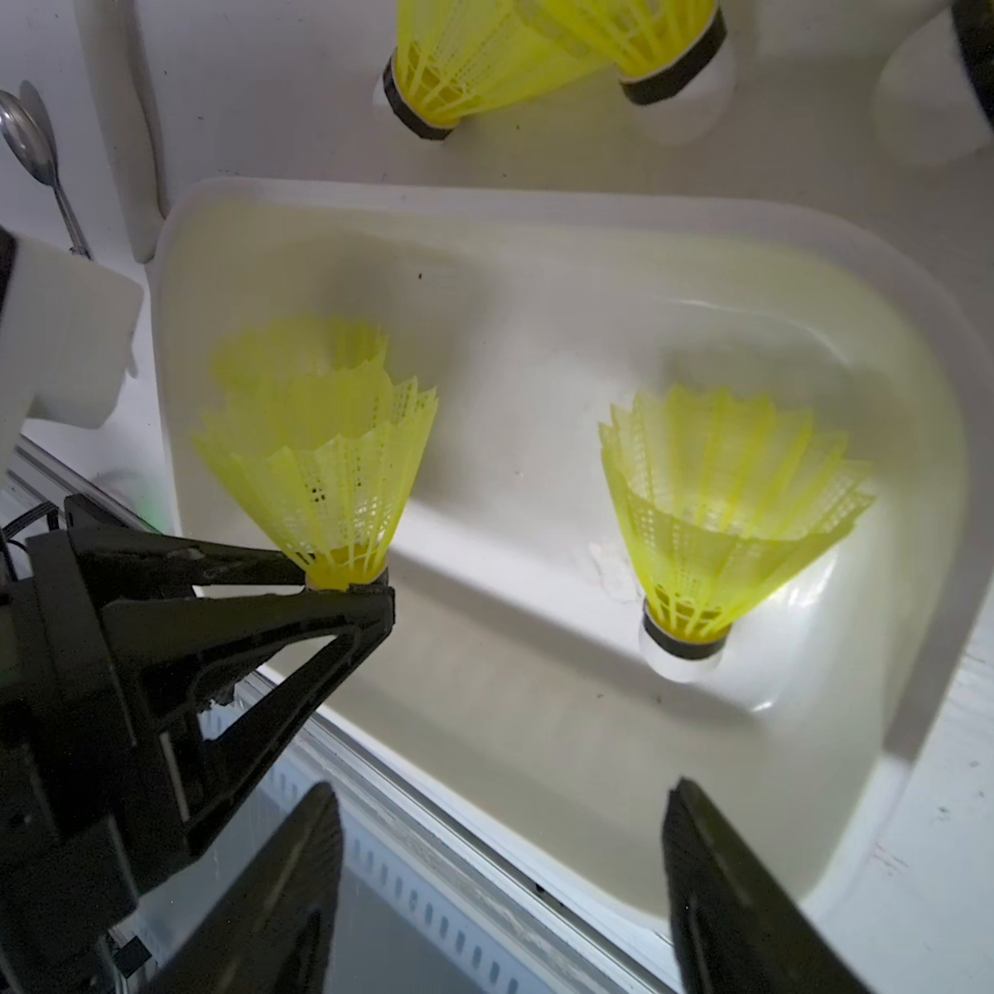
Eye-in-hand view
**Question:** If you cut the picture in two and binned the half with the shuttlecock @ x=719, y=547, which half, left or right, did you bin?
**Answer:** right

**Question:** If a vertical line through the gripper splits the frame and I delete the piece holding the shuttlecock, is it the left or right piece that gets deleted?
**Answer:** right

